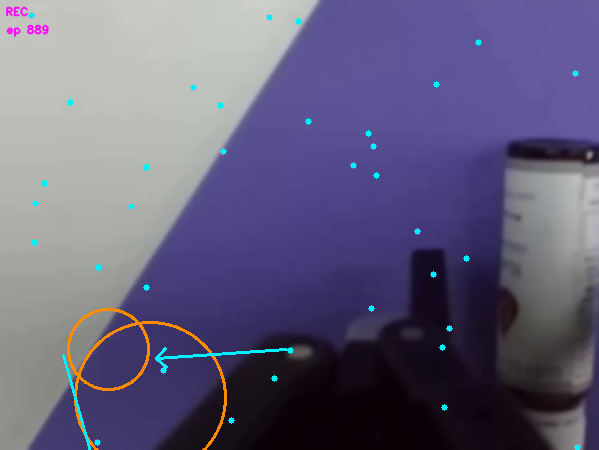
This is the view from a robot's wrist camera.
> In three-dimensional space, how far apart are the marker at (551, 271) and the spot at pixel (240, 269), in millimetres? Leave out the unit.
84
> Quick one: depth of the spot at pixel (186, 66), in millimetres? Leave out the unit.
199
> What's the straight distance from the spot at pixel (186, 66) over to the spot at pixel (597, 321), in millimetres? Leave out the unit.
128
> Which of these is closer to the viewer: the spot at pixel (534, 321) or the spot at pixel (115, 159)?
spot at pixel (534, 321)
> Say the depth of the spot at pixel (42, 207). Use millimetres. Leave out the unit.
215
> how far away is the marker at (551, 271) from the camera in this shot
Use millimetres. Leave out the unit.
170
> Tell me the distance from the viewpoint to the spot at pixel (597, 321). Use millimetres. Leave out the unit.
186
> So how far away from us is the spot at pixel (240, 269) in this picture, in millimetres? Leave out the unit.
206
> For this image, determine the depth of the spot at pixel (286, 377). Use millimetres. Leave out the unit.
113
